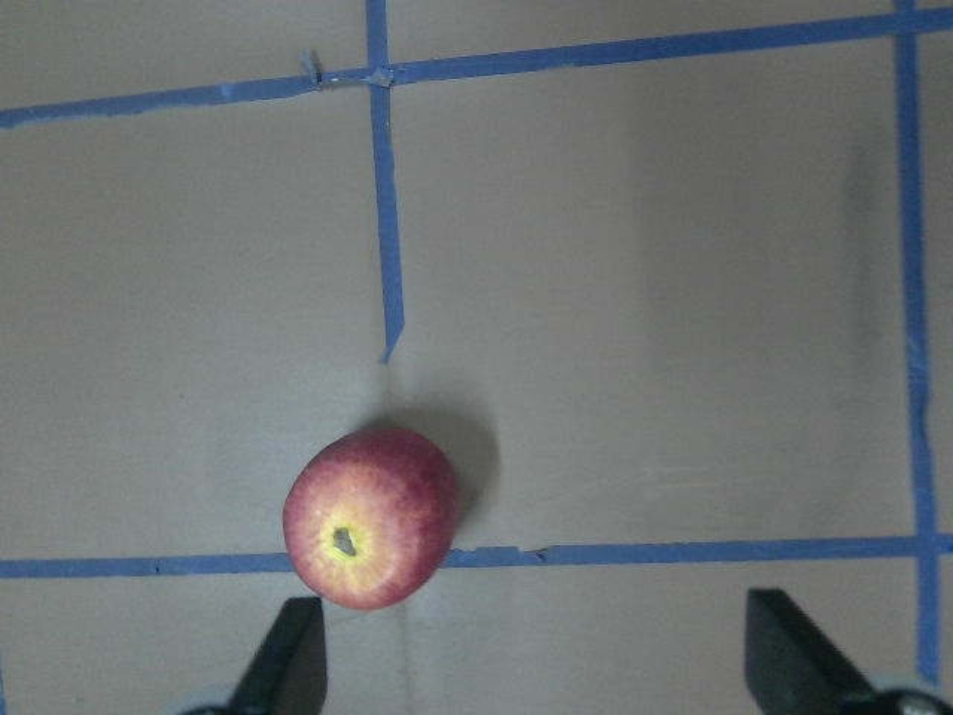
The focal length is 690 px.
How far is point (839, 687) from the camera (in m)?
0.11
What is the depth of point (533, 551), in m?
0.34
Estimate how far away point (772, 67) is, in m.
0.31
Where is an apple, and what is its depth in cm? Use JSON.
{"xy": [368, 520], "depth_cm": 29.0}
